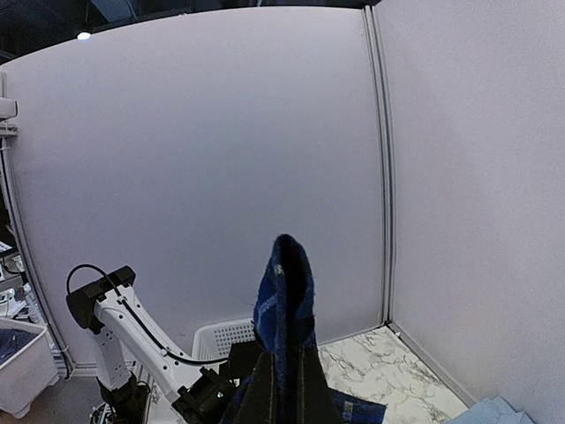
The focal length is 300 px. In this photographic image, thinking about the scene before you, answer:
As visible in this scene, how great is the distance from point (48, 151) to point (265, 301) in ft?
2.635

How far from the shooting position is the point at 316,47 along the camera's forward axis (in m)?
0.718

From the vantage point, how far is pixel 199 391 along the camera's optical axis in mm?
348

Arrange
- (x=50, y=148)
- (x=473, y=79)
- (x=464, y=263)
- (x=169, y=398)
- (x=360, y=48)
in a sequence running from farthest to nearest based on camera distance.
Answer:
1. (x=360, y=48)
2. (x=50, y=148)
3. (x=464, y=263)
4. (x=473, y=79)
5. (x=169, y=398)

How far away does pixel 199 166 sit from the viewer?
72.0cm

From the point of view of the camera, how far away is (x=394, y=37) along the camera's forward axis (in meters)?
0.667

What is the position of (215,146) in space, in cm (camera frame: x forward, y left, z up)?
(71.9, 14.4, 15.3)

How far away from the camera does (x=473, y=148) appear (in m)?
0.494

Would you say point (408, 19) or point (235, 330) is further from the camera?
point (235, 330)

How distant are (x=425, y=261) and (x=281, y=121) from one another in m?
0.509

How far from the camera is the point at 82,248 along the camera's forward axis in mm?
691

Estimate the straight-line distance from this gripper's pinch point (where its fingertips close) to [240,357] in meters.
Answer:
0.739

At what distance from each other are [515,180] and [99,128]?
2.913 ft

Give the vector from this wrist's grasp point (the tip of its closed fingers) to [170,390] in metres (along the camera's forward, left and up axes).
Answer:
(0.249, 0.141, -0.192)

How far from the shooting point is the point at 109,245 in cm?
70.6

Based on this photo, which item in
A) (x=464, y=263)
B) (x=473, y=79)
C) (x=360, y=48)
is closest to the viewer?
(x=473, y=79)

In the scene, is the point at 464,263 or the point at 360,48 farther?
the point at 360,48

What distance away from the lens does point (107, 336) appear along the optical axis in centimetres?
44.8

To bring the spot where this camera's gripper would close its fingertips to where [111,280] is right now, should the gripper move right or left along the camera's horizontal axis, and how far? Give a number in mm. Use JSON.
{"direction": "left", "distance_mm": 249}

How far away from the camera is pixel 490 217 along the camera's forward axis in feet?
1.556

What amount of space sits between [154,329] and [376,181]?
2.240 ft

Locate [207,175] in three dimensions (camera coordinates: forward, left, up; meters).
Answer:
(0.729, 0.166, 0.083)

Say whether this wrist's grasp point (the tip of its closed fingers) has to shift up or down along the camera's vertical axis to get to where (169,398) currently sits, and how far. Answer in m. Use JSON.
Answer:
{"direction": "down", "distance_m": 0.212}

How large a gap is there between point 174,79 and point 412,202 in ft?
2.211

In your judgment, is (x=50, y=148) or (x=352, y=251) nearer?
(x=50, y=148)

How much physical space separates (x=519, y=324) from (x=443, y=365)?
0.293m

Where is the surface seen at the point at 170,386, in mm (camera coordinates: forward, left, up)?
(341, 138, -234)
